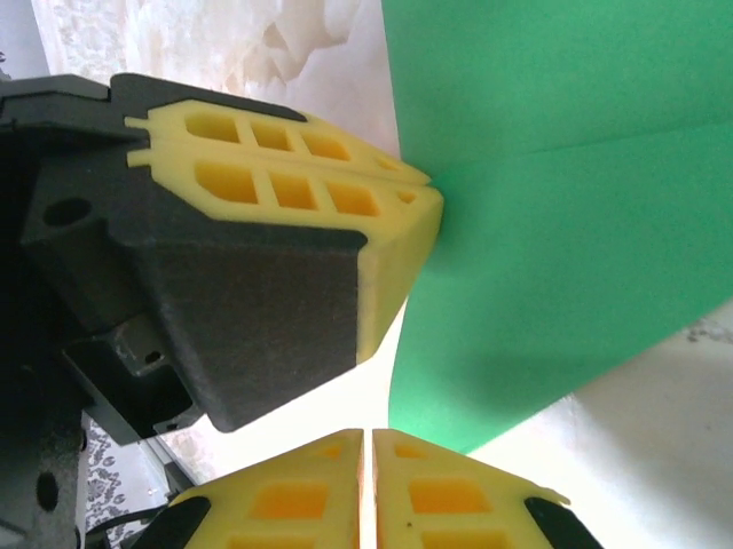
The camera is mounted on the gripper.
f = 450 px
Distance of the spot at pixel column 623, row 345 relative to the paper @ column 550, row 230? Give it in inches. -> 1.0
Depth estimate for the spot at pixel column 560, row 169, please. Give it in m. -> 0.082
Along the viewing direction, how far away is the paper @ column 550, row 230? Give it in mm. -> 86
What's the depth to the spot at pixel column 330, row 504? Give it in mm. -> 63
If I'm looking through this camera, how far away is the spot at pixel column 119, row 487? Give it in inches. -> 23.7
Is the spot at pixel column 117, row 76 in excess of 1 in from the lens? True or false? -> True
